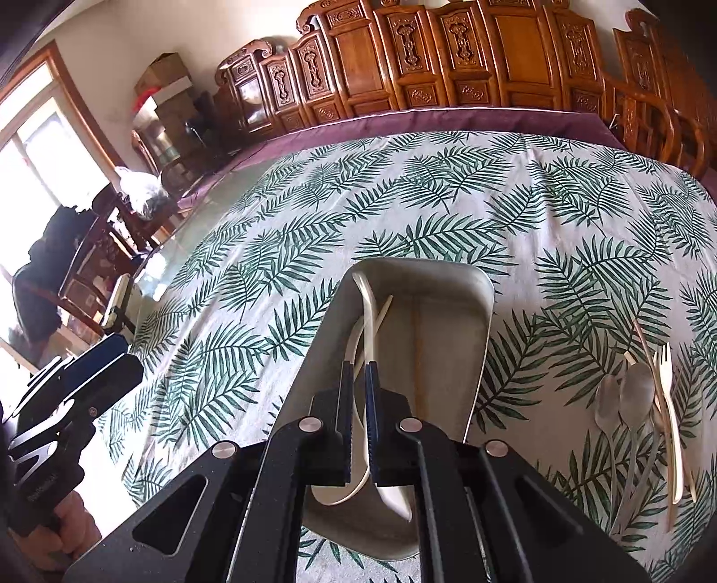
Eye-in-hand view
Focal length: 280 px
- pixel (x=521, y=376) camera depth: 184mm
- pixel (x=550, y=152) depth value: 334mm
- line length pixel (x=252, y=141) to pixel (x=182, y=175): 481mm
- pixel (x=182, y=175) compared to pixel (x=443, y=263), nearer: Pixel (x=443, y=263)
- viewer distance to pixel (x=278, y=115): 1222mm
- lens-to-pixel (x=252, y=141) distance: 1415mm
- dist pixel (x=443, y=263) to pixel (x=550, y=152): 370mm
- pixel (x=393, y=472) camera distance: 66mm
